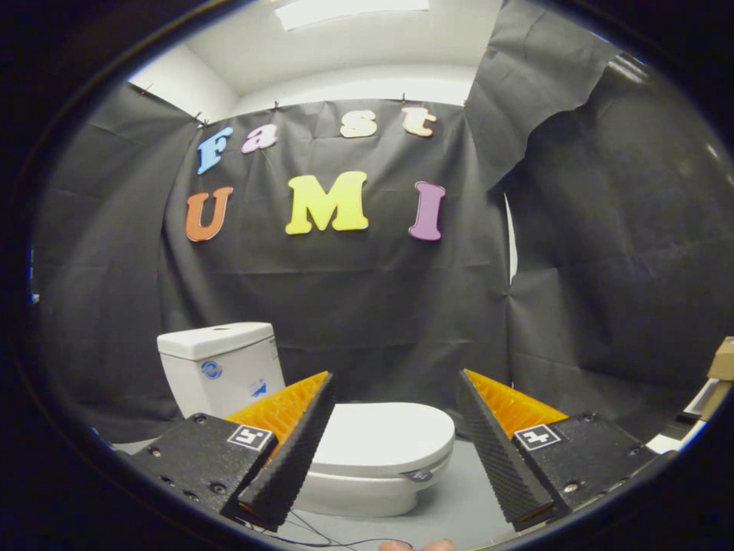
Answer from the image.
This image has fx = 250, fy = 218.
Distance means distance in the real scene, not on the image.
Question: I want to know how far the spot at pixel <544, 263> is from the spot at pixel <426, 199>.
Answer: Around 23.5 in, point to point.

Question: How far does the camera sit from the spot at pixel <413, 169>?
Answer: Estimated at 40.8 in.

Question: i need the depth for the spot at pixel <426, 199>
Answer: Its depth is about 40.3 in.

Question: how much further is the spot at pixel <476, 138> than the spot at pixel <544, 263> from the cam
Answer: 11.0 in.

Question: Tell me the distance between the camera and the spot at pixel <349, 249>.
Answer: Its depth is about 41.3 in.

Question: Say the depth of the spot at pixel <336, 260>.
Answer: It's roughly 41.3 in from the lens.

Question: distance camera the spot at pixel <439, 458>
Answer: I'd estimate 14.9 in.

